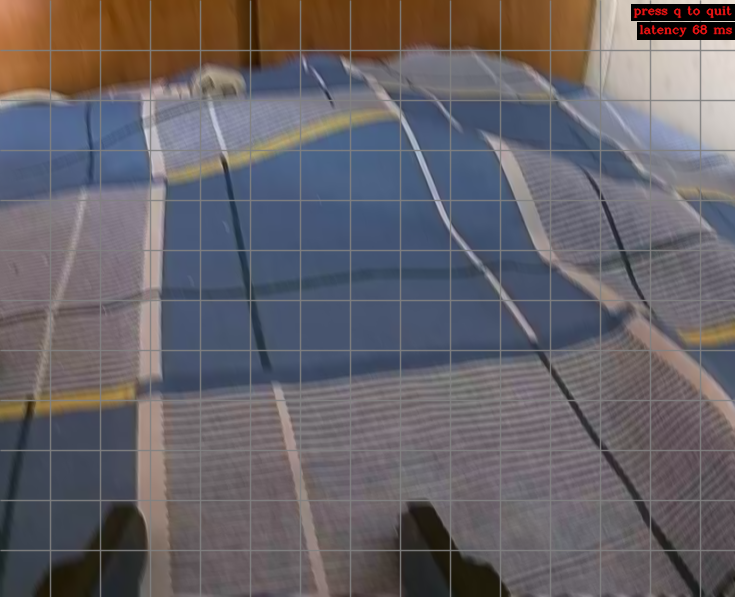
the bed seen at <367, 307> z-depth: 19 cm
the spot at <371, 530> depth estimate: 12 cm
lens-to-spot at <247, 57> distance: 46 cm
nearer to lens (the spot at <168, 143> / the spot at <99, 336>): the spot at <99, 336>
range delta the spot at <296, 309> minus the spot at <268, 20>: -25 cm
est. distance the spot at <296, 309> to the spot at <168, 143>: 16 cm
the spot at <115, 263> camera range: 20 cm
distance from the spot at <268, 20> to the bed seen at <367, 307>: 37 cm
